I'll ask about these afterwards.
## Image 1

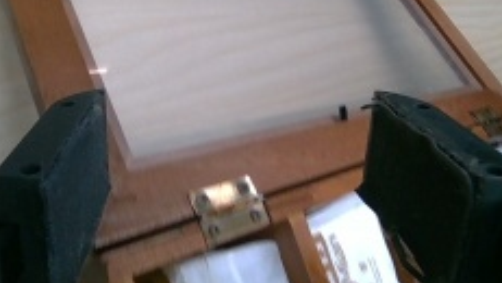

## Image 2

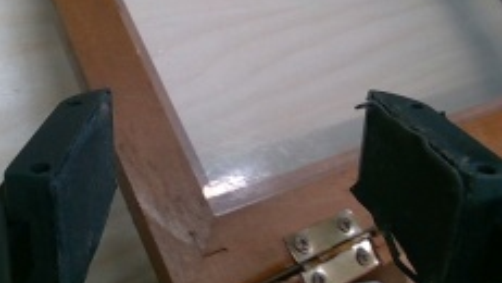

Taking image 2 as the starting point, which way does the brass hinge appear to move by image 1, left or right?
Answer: left
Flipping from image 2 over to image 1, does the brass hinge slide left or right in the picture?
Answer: left
